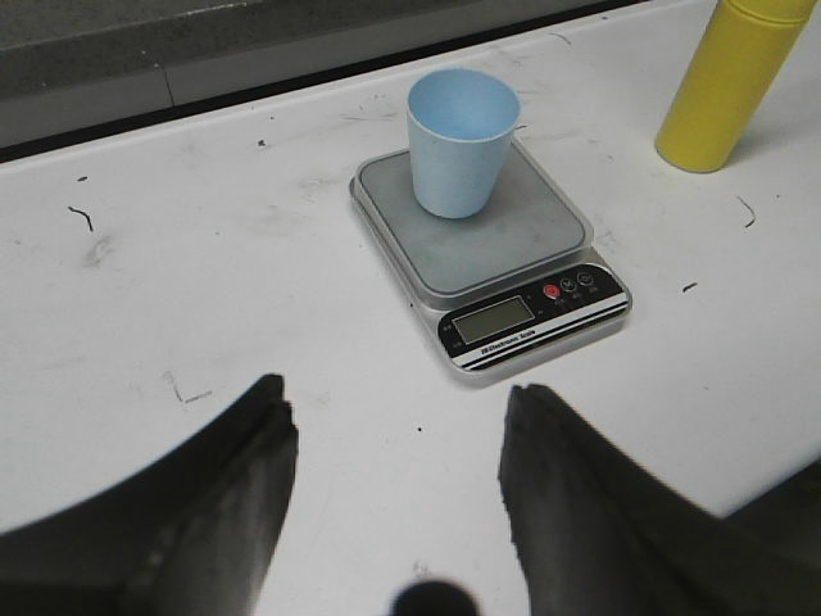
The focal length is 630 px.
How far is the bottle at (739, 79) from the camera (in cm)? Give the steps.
Physical size ≈ 6.2 cm
Endpoints: (696, 54), (763, 93)
Size in pixels = √((763 - 696)² + (93 - 54)²) = 78 px
Distance from the camera = focal length · physical size / size in pixels = 630 · 6.2 / 78 = 50.1 cm
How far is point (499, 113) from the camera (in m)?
0.432
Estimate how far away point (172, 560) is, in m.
0.067
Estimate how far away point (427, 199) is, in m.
0.452
